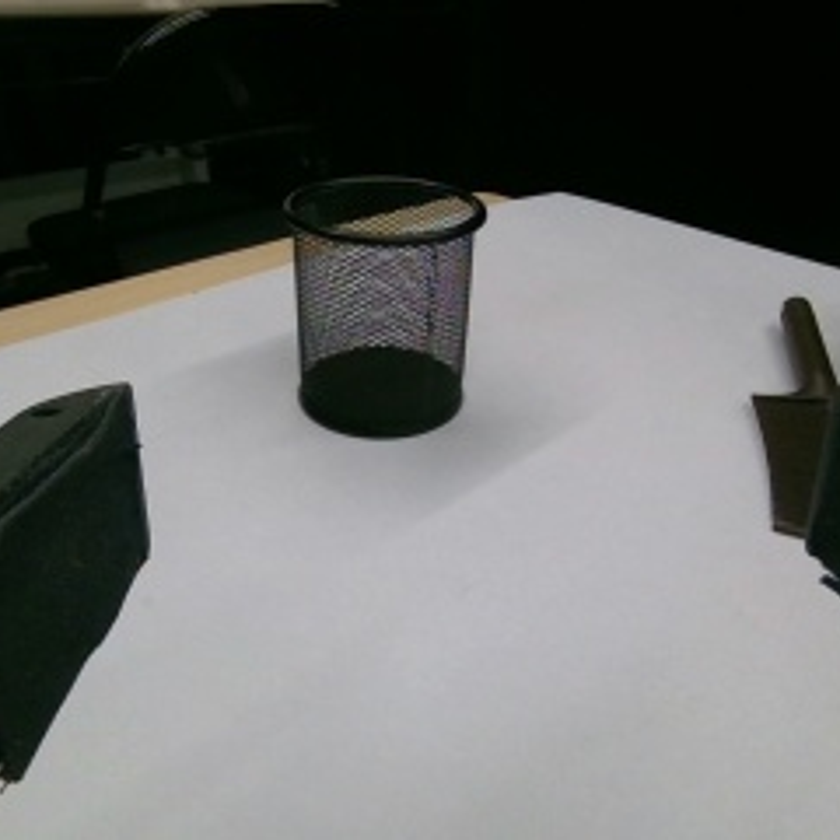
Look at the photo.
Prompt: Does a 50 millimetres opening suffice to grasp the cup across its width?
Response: No

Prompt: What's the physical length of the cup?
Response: 129 millimetres

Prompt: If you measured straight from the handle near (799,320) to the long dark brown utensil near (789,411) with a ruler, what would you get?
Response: 86 millimetres

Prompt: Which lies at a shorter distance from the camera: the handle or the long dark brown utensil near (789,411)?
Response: The long dark brown utensil

